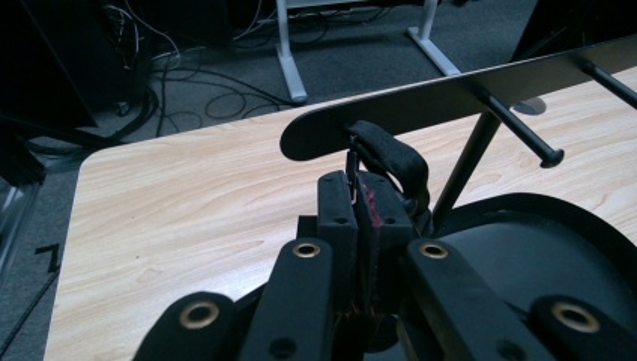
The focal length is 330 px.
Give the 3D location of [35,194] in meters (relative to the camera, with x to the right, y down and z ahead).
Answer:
(-0.956, 0.050, 1.093)

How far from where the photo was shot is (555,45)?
1198mm

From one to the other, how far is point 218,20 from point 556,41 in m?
1.34

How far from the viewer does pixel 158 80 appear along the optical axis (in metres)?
1.50

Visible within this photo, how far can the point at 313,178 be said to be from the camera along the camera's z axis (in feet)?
1.15

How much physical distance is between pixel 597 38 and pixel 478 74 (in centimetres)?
143.9

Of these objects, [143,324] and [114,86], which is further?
[114,86]

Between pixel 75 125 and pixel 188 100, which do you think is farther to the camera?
pixel 188 100

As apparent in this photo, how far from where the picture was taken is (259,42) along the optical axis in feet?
5.58

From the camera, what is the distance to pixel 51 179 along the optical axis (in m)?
1.13

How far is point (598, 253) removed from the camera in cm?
28.8

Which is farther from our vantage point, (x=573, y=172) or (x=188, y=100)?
(x=188, y=100)

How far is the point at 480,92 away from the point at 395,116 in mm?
42

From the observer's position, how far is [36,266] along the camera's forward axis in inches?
36.69

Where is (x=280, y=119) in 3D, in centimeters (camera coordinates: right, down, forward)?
(-4.6, -7.6, 40.7)

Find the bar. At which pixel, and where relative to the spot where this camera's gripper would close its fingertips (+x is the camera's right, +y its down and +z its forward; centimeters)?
(451,94), offset (4.4, -4.1, 1.8)

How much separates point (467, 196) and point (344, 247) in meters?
0.29

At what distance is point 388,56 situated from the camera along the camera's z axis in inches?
63.70
